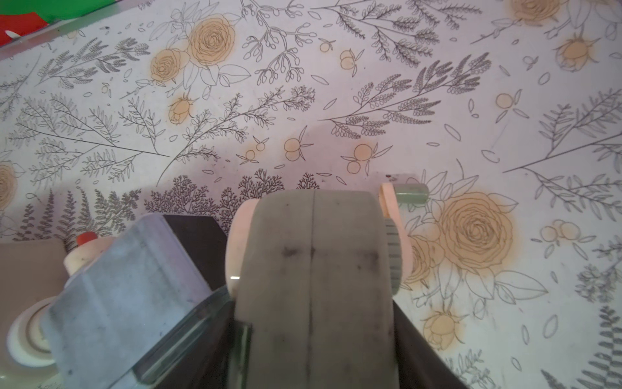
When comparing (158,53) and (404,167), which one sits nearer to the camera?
(404,167)

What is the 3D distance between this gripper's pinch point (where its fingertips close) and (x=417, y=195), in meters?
0.088

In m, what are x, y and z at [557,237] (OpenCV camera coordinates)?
(0.140, 0.024, 0.122)

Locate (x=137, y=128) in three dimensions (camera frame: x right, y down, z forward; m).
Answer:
(-0.135, -0.047, 0.173)

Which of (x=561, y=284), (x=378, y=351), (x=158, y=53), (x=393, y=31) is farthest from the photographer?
(x=158, y=53)

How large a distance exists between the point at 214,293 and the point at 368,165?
0.109 metres

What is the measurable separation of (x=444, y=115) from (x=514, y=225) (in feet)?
0.238

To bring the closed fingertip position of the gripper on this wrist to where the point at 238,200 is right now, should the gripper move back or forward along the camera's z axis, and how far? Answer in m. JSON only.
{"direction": "forward", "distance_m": 0.057}

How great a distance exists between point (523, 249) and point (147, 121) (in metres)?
0.267

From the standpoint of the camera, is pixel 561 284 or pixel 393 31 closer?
pixel 561 284

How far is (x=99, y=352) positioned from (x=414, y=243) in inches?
6.44

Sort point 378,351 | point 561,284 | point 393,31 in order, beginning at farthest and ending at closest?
point 393,31
point 561,284
point 378,351

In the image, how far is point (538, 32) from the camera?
0.452 ft

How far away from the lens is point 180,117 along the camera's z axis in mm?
168

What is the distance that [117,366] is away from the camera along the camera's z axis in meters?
0.092

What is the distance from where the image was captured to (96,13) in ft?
0.653

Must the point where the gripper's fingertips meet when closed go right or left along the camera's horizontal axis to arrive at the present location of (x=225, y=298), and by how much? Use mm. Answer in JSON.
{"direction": "left", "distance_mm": 38}

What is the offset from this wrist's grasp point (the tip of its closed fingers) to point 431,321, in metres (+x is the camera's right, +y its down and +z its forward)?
(0.071, 0.019, 0.030)

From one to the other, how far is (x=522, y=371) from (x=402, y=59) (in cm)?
18.4

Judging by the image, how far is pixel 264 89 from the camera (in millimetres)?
160

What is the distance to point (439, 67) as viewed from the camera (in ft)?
0.472

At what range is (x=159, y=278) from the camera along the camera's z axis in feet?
0.307

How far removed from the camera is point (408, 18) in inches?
5.96

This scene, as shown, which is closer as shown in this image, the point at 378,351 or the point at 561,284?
the point at 378,351

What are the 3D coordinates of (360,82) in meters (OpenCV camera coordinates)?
(0.037, -0.070, 0.150)

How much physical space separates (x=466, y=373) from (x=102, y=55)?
0.341 metres

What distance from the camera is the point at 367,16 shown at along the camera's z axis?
0.156 metres
